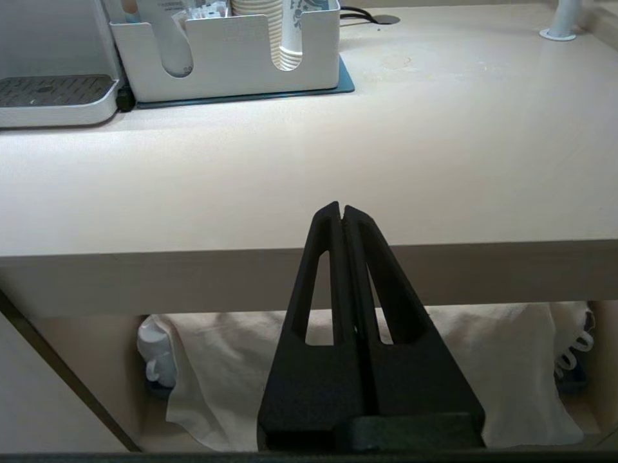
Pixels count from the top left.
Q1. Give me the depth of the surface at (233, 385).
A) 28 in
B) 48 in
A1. A

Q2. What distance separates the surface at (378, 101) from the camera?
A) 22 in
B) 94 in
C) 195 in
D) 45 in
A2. A

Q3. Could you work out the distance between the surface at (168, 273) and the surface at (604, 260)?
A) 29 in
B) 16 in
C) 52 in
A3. B

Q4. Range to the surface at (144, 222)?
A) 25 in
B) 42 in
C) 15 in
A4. C

